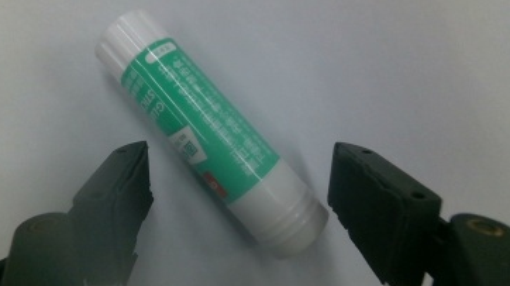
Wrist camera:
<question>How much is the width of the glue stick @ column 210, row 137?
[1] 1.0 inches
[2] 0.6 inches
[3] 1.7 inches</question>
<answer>1</answer>
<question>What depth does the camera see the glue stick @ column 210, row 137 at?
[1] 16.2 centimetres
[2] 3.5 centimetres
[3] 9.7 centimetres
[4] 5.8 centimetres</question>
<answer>3</answer>
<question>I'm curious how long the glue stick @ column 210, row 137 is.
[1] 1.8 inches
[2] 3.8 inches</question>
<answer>2</answer>
